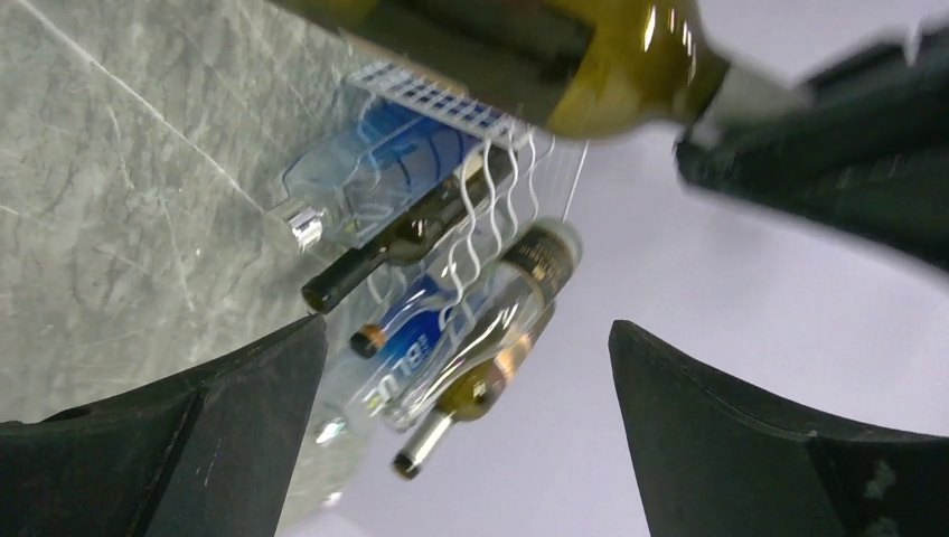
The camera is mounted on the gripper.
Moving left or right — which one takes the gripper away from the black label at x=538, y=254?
Left
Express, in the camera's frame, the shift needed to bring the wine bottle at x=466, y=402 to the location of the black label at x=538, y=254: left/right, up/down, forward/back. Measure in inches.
Right 3.1 inches / up 6.3 inches / forward 0.2 inches
